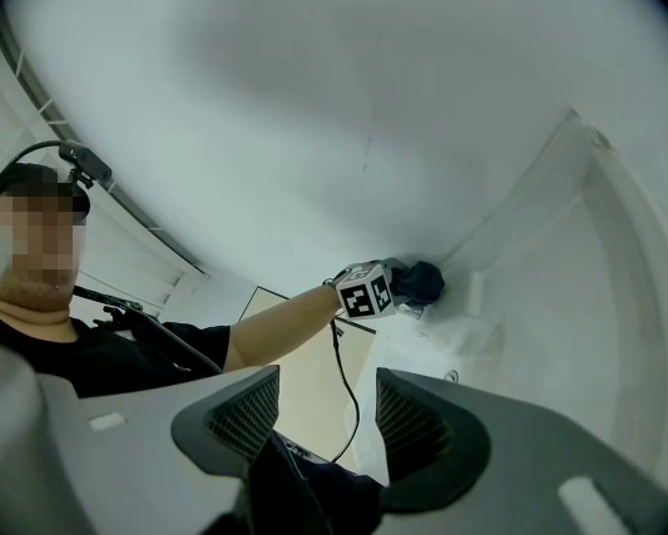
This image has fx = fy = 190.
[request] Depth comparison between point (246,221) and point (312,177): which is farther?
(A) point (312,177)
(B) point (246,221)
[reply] B
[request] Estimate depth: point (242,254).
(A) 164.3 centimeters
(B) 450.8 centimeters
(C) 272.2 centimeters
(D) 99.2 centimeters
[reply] D
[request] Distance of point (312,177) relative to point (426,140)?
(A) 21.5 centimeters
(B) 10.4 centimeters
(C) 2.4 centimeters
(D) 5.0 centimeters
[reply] A
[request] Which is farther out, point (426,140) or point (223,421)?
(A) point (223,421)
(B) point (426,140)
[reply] B
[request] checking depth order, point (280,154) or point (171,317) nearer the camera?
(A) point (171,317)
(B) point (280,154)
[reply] B
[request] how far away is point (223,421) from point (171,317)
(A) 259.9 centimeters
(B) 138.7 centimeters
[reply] A
